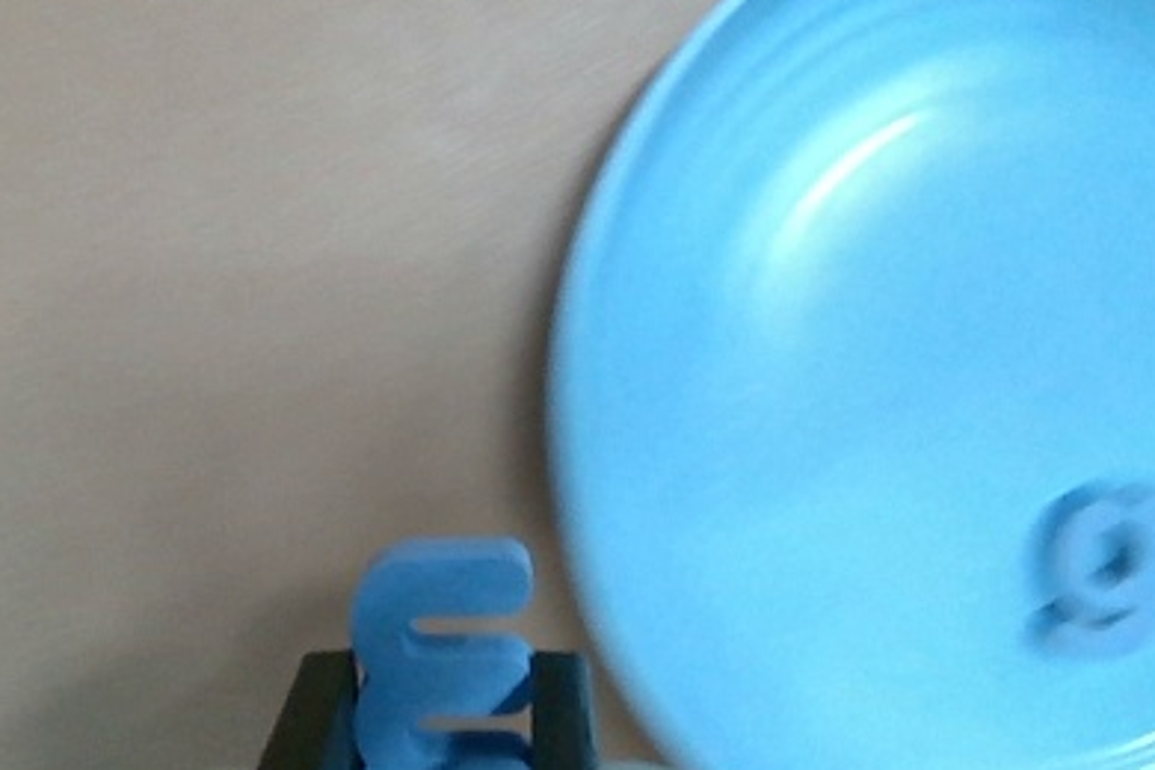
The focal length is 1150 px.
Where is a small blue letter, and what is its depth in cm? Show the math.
Position in the image: (442, 676)
Edges: (356, 679), (528, 679)
Size in the image = 528 - 356 = 172 px
Actual size ≈ 2.2 cm
Distance from the camera = focal length * actual size / size in the image = 1150 * 2.2 / 172 = 14.7 cm
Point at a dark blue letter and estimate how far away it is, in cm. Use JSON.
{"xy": [1097, 564], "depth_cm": 22.4}
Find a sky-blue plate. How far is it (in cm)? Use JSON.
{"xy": [866, 321], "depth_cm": 22.1}
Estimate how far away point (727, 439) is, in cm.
21.6
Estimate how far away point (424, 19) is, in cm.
21.8
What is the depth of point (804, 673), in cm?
21.8
